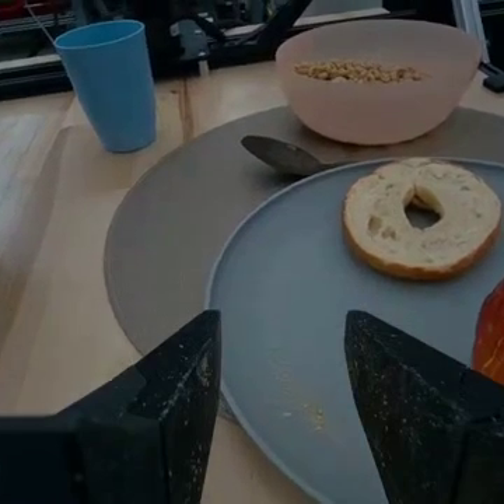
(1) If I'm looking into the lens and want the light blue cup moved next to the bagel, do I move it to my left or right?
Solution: left
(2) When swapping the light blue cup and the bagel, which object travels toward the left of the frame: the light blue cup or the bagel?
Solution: the bagel
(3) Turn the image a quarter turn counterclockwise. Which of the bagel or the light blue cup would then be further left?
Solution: the light blue cup
